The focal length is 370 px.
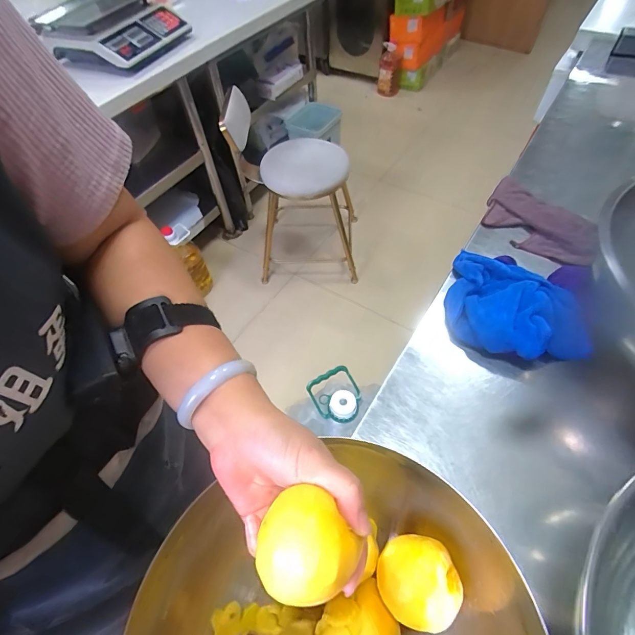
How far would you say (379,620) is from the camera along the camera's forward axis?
29.8 cm

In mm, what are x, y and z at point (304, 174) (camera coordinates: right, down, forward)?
(-52, -598, 1530)

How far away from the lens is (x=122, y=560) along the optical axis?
0.378 metres

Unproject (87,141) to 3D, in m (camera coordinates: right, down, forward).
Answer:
(-0.156, -0.119, 0.249)

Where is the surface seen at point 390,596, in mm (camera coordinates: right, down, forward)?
(58, 222, 292)

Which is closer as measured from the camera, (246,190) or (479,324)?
(479,324)

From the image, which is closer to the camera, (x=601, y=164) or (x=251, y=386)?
(x=251, y=386)

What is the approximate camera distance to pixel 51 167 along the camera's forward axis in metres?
0.226

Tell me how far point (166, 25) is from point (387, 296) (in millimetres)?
1288

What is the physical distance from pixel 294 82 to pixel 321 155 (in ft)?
3.035

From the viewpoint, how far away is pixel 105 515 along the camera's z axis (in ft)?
1.065

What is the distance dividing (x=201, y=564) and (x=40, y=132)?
0.410 m

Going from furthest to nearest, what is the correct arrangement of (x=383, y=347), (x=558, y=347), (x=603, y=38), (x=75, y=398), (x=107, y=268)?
(x=383, y=347)
(x=603, y=38)
(x=558, y=347)
(x=107, y=268)
(x=75, y=398)

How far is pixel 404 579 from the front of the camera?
0.943ft

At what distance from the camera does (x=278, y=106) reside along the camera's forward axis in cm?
203.6

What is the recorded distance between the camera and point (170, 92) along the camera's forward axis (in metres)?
1.477

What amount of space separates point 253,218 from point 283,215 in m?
0.157

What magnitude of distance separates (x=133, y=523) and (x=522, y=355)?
47.9 cm

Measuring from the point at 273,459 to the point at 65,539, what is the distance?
0.721 ft

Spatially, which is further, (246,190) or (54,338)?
(246,190)

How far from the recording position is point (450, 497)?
290 millimetres

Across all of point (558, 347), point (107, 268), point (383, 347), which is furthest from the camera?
point (383, 347)

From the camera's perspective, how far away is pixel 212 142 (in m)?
1.632
